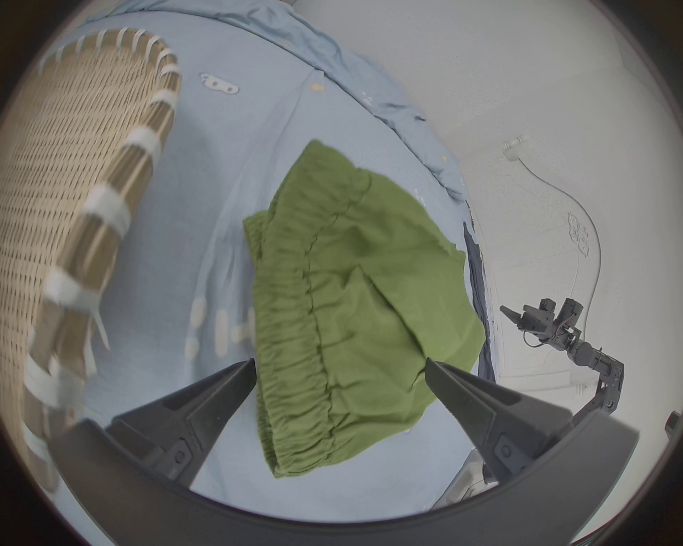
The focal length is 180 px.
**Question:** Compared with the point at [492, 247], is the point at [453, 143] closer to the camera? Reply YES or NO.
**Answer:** NO

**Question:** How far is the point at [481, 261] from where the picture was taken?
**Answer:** 74.0 cm

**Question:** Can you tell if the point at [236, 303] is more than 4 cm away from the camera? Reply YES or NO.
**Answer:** YES

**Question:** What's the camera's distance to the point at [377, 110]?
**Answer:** 36.5 cm

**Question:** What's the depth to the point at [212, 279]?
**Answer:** 9.6 cm

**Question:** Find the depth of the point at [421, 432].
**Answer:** 19.4 cm

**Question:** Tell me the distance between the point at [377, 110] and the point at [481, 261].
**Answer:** 77.2 cm

